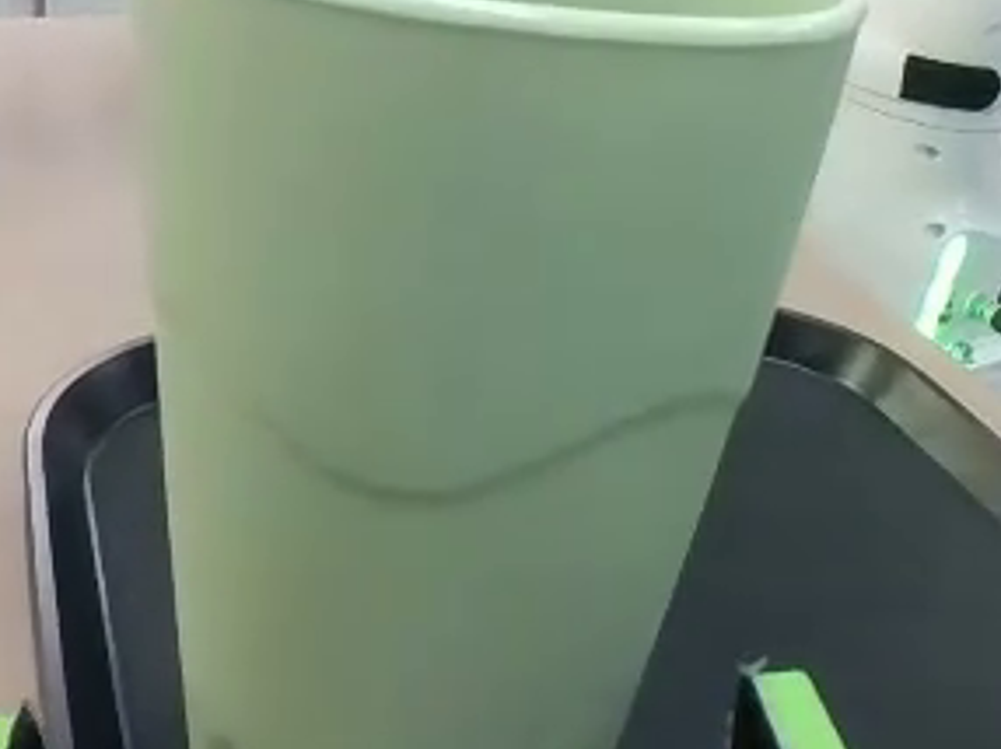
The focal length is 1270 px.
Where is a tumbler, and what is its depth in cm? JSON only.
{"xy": [484, 442], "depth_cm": 12.9}
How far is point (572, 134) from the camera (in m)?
0.11
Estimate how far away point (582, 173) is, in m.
0.12
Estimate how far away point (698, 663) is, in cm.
26.5
